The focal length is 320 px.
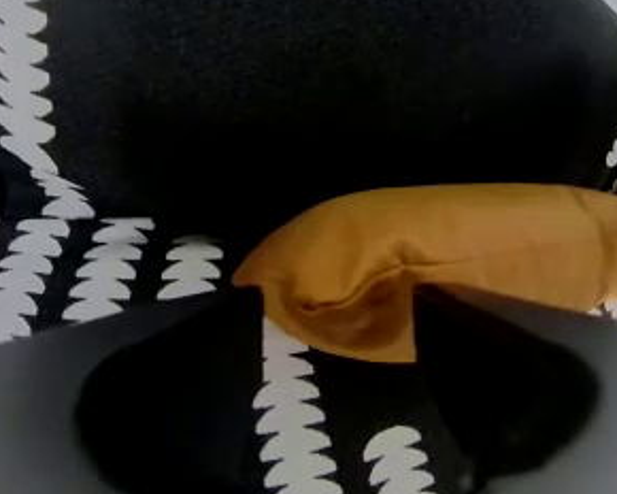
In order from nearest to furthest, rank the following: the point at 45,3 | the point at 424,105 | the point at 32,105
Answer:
the point at 45,3 → the point at 32,105 → the point at 424,105

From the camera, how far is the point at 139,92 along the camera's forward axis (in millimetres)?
162

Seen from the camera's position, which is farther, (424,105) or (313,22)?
(424,105)

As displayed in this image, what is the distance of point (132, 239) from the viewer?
26.3 centimetres

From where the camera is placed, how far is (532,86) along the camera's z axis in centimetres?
21.1

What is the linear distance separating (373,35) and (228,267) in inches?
8.46

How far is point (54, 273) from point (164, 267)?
8.9cm

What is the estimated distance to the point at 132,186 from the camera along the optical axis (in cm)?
22.3

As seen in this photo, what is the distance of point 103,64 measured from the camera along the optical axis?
14.4 centimetres

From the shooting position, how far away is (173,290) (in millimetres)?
255

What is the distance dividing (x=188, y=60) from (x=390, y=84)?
131mm

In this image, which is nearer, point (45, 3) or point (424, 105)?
point (45, 3)

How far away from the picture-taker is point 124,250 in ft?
0.842

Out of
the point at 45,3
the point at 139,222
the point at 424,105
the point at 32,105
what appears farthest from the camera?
the point at 139,222

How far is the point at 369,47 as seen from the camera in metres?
0.168

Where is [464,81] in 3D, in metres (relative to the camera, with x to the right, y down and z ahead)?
(0.117, -0.114, 0.197)

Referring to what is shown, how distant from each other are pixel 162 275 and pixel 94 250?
0.062 metres

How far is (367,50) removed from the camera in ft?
0.554

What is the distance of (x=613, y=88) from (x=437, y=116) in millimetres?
244

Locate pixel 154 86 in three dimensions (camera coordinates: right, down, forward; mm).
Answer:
(-93, -89, 161)

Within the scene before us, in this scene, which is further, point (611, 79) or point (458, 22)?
point (611, 79)

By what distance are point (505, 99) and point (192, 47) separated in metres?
0.238

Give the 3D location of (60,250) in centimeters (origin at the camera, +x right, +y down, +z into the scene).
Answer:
(-20.2, 1.6, 23.6)
